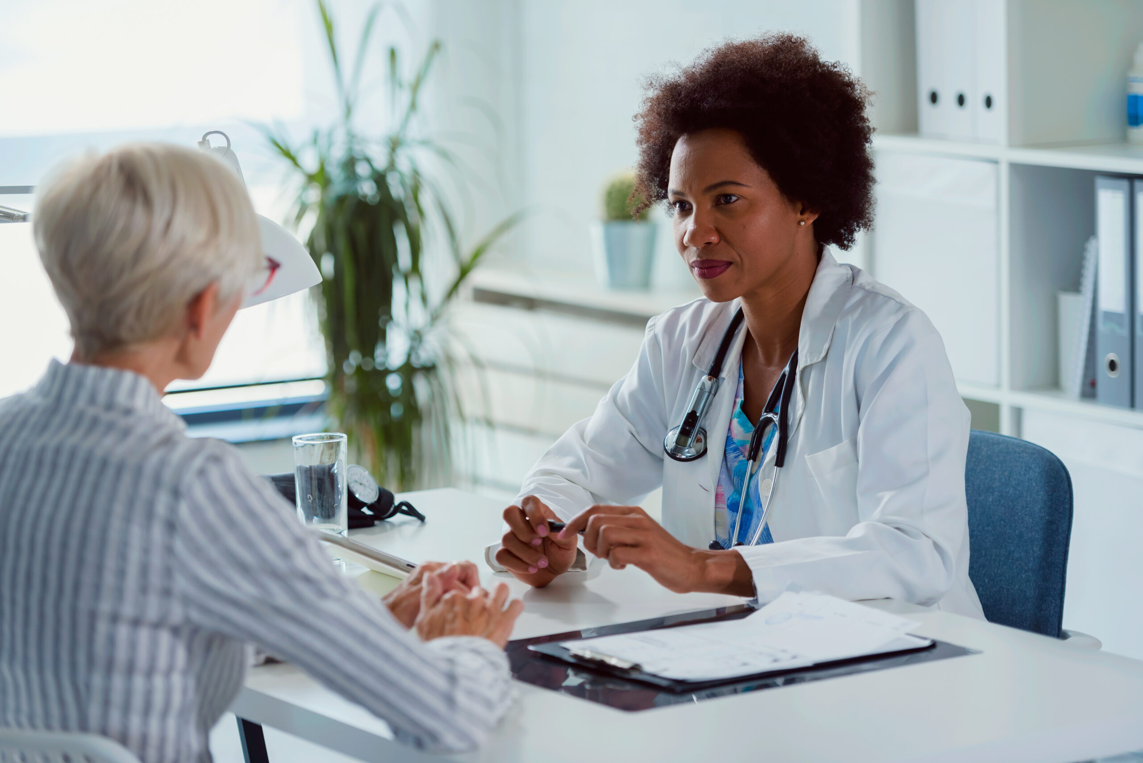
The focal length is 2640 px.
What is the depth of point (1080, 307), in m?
5.330
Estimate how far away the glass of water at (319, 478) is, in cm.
388.5
